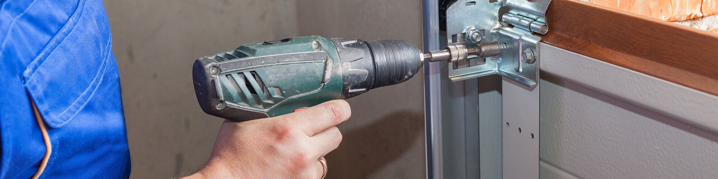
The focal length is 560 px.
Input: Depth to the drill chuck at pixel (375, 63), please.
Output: About 497 mm
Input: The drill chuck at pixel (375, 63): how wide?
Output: About 41 mm
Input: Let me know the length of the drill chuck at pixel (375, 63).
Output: About 71 mm
